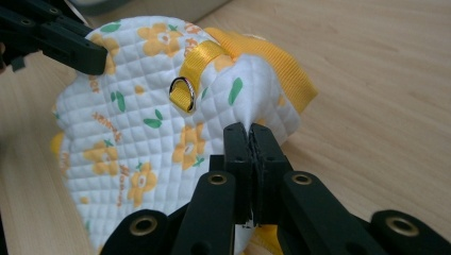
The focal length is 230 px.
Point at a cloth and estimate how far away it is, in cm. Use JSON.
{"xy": [135, 145], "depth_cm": 17.6}
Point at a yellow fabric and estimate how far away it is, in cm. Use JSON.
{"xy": [238, 44], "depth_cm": 15.5}
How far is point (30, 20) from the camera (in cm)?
15.3
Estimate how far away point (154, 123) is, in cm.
16.9
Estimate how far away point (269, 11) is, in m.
0.351
